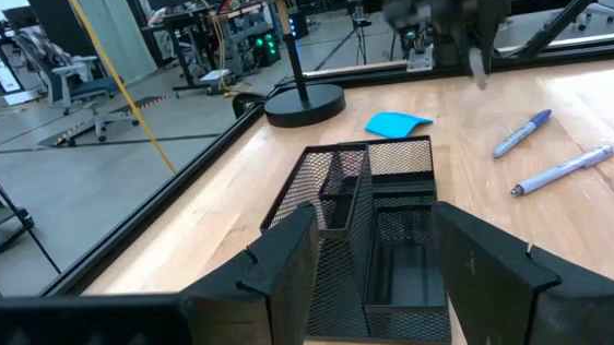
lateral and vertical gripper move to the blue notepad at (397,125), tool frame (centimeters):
7.6 right; 8.9 down
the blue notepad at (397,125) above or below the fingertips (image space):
above
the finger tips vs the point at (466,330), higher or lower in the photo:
higher
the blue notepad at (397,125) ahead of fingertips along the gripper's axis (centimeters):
42.4
